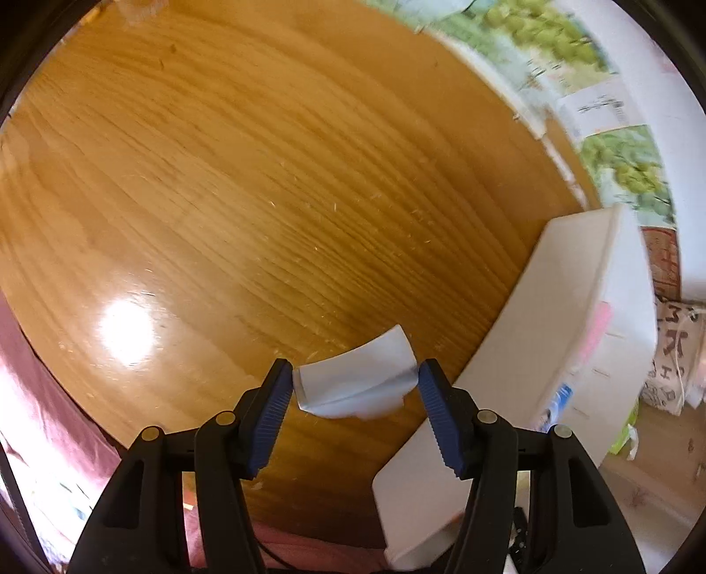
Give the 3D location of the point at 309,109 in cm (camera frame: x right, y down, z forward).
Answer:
(-2.9, -11.9, 14.3)

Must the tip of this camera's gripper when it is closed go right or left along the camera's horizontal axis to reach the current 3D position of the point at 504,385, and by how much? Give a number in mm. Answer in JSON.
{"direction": "right", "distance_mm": 88}

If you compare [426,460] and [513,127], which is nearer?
[426,460]

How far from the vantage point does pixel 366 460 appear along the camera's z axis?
0.601 feet

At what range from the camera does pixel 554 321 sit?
12.4 centimetres

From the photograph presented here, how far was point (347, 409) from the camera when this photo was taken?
124 mm

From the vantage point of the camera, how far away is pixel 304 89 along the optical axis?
0.460 ft

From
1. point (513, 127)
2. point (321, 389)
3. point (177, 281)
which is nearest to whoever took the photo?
point (321, 389)

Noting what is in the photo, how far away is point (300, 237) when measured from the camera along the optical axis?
0.154 meters

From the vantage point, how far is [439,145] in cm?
16.4

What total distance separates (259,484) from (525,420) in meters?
0.194

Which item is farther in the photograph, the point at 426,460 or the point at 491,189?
the point at 491,189

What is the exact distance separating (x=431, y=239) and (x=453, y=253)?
0.77 inches

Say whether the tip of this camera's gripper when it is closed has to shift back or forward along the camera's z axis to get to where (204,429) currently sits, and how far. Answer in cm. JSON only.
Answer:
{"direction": "back", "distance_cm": 6.5}

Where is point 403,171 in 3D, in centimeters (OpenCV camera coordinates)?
(3.2, -8.0, 16.1)

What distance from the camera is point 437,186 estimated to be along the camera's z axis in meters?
0.167

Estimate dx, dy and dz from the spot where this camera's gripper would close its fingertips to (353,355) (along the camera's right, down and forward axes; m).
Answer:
(0.000, -0.007, -0.007)

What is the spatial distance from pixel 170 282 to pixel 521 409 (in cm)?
21.1

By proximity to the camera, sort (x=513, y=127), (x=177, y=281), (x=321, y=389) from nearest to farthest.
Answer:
(x=321, y=389) < (x=177, y=281) < (x=513, y=127)

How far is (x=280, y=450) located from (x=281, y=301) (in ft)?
0.359

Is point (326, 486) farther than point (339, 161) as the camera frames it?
Yes

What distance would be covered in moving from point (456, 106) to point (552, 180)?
0.392 ft

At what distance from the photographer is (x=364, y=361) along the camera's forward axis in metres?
0.121

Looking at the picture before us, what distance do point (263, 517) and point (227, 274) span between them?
0.214 meters

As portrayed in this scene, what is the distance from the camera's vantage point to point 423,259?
171mm

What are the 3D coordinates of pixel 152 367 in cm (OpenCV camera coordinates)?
(-13.6, 4.9, 14.1)

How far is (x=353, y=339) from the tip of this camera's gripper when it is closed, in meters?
0.038
